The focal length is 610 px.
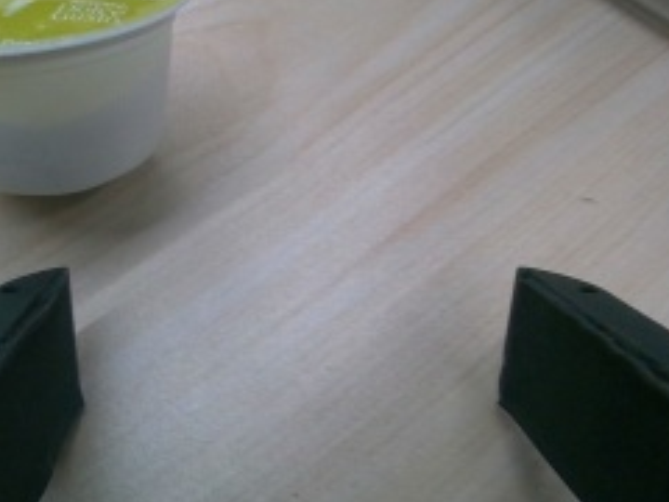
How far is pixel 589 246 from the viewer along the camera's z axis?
5.34 inches

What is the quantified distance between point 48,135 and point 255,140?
1.95 inches

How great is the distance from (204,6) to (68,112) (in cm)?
7.1

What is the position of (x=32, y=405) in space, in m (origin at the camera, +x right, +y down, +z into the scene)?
(-0.038, 0.020, 0.071)

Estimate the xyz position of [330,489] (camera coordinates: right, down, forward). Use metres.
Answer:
(-0.001, 0.040, 0.102)

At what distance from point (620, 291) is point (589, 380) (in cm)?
5.8

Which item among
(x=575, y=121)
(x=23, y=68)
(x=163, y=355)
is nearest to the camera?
(x=23, y=68)

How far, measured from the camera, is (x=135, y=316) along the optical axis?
0.358 ft

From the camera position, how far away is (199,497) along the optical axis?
97mm

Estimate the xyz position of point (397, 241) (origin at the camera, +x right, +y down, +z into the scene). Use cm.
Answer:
(1.2, -0.2, 12.8)

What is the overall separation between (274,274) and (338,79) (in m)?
0.054

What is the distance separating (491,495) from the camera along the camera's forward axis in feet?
0.351

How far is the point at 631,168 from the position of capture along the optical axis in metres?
0.148

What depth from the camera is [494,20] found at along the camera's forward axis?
0.165 metres

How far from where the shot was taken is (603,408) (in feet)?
0.255

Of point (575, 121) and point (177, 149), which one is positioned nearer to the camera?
point (177, 149)

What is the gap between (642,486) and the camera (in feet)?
0.237

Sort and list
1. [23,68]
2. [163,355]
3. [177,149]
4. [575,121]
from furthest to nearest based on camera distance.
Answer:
[575,121] → [177,149] → [163,355] → [23,68]

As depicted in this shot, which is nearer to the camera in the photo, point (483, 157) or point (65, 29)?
point (65, 29)

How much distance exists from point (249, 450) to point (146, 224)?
1.93 inches

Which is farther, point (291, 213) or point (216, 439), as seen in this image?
point (291, 213)

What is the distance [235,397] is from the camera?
0.347ft

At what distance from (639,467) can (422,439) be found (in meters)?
0.042
